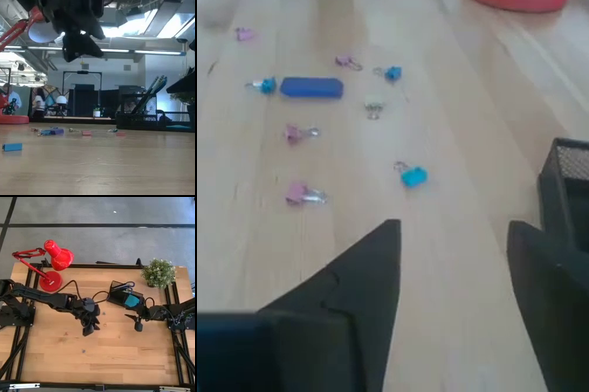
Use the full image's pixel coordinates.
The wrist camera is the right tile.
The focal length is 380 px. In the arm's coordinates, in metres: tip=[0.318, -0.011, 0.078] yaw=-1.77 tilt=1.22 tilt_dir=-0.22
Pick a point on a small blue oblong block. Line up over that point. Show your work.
Small blue oblong block: pixel (312, 86)
Going straight down, the gripper lands at: (430, 374)
Offset right in the image ≈ -0.098 m
Offset up in the image ≈ 0.221 m
Image right, in the arm's axes = (cos(yaw), sin(yaw)) = (cos(-1.77), sin(-1.77)) = (-0.198, -0.980)
Image up, in the arm's axes = (-sin(yaw), cos(yaw)) = (0.980, -0.198)
Move = offset right × image right + offset up × image up = -0.098 × (-0.198, -0.980) + 0.221 × (0.980, -0.198) = (0.236, 0.052) m
Target = tip + move = (0.318, -0.011) + (0.236, 0.052) = (0.554, 0.041) m
Distance to move = √(0.236² + 0.052²) = 0.242 m
Already lined up (within 0.02 m)? 0.242 ≥ 0.02, so no
